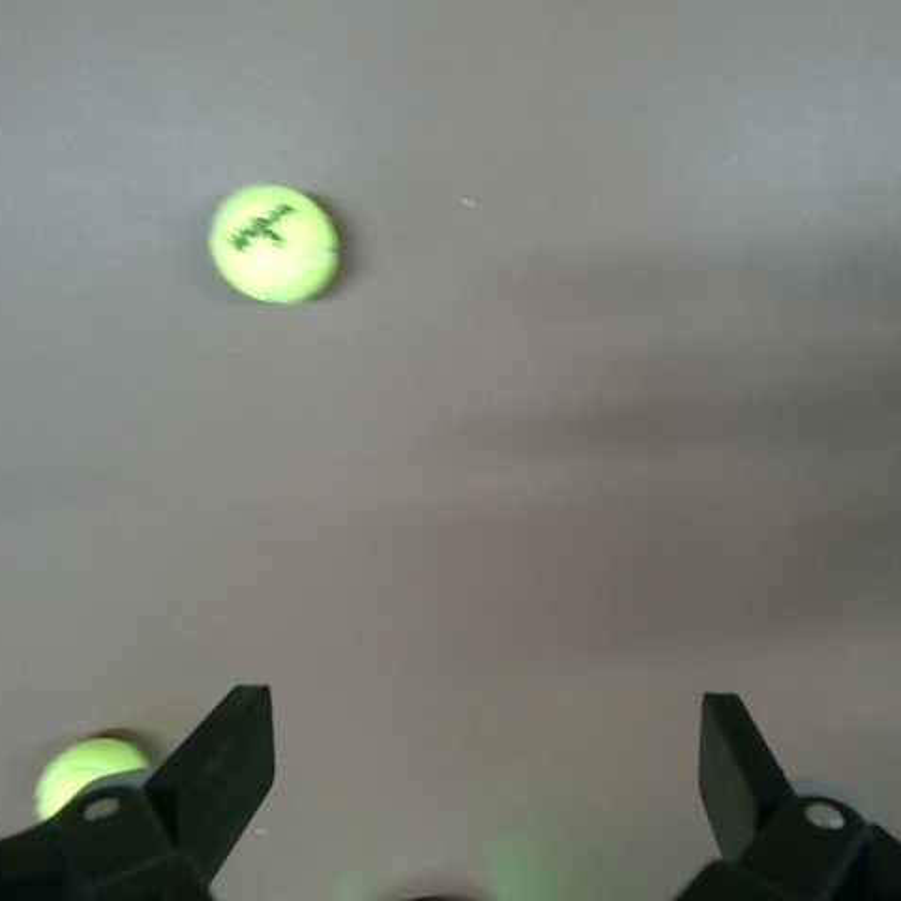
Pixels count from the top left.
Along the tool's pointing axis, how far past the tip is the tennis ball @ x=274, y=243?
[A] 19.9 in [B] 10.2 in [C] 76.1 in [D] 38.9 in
B
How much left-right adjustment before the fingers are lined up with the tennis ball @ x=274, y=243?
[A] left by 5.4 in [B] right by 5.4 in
A
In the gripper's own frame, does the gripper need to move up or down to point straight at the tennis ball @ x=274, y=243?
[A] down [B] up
B
